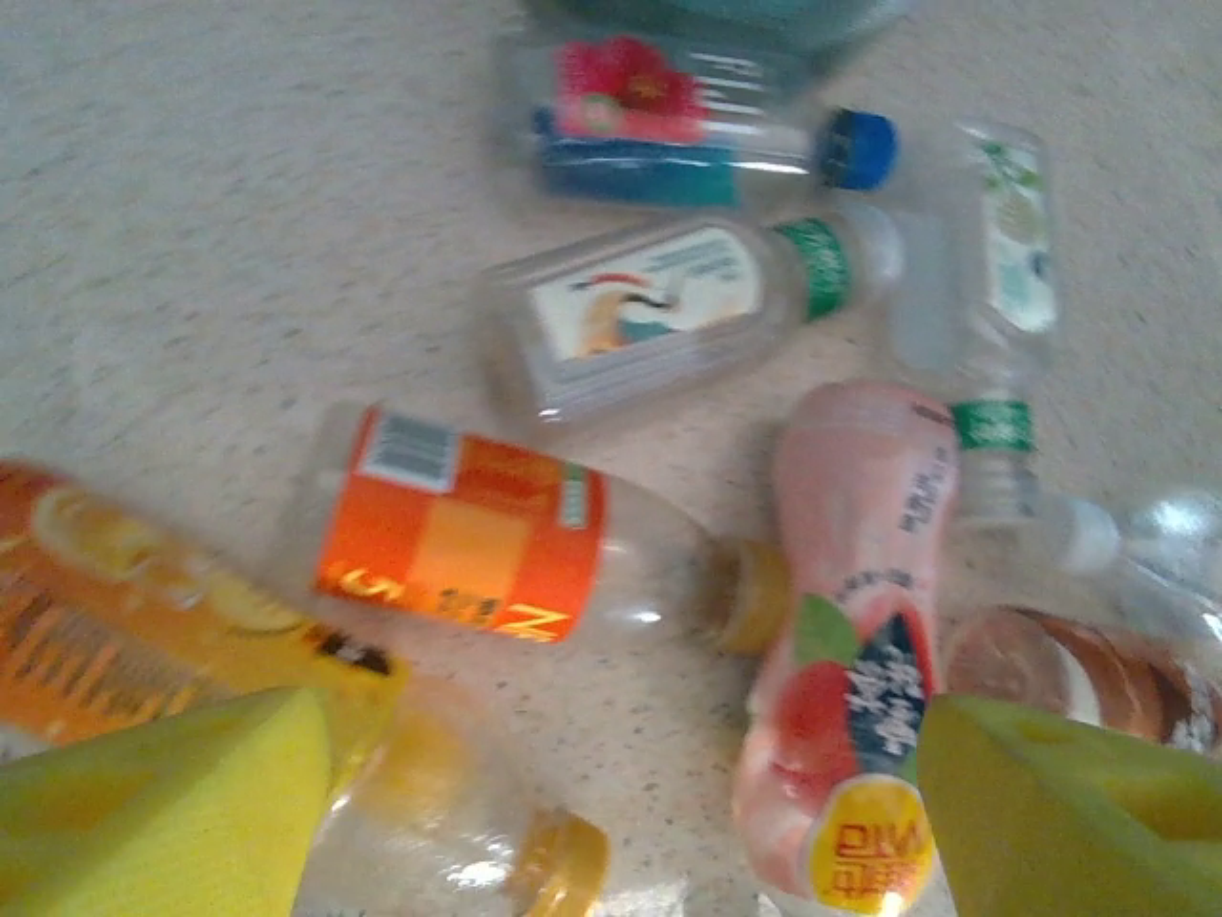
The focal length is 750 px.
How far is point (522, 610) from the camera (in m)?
0.217
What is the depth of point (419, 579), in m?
0.206
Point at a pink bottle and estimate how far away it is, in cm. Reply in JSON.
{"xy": [829, 812], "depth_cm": 21.9}
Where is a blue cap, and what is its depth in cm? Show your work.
Pixel: (860, 144)
Edge pixels: (853, 187), (864, 112)
Span in pixels = sqrt((864 - 853)**2 + (187 - 112)**2) = 76 px
Actual span ~ 3.0 cm
Distance from the camera = focal length * actual span / span in pixels = 750 * 3.0 / 76 = 29.6 cm
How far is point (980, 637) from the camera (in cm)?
28.0
